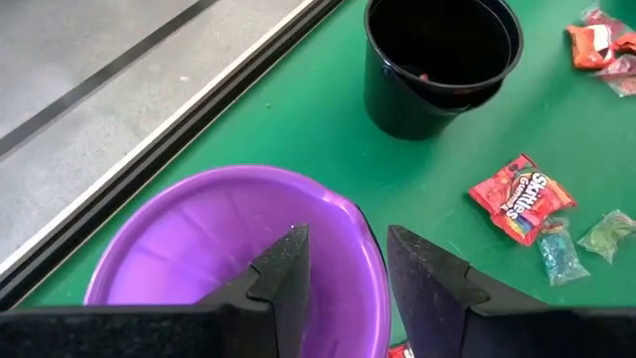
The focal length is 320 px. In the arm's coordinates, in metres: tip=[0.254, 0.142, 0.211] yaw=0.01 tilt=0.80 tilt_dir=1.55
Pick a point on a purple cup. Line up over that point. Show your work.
Purple cup: at (200, 250)
Spot straight below the gripper: (325, 302)
Error right in the picture ≈ -0.102 m
Error up in the picture ≈ 0.033 m
Picture right, in the arm's axes = (cos(yaw), sin(yaw)) = (cos(0.01), sin(0.01)) = (1.000, 0.010)
Picture up, in the arm's axes = (-sin(yaw), cos(yaw)) = (-0.010, 1.000)
Move = error right × picture right + error up × picture up = -0.102 × (1.000, 0.010) + 0.033 × (-0.010, 1.000) = (-0.102, 0.032) m
Goal = tip + move = (0.254, 0.142) + (-0.102, 0.032) = (0.152, 0.174) m
Length of the move = √((-0.102)² + 0.032²) = 0.107 m
Lined up already (within 0.02 m)? 0.107 ≥ 0.02, so no
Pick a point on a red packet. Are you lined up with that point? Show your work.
Red packet: at (522, 195)
Spot straight below the gripper: (325, 302)
Error right in the picture ≈ 0.208 m
Error up in the picture ≈ 0.105 m
Picture right, in the arm's axes = (cos(yaw), sin(yaw)) = (cos(0.01), sin(0.01)) = (1.000, 0.010)
Picture up, in the arm's axes = (-sin(yaw), cos(yaw)) = (-0.010, 1.000)
Move = error right × picture right + error up × picture up = 0.208 × (1.000, 0.010) + 0.105 × (-0.010, 1.000) = (0.207, 0.107) m
Goal = tip + move = (0.254, 0.142) + (0.207, 0.107) = (0.461, 0.249) m
Length of the move = √(0.207² + 0.107²) = 0.233 m
Lined up (within 0.02 m)? 0.233 ≥ 0.02, so no
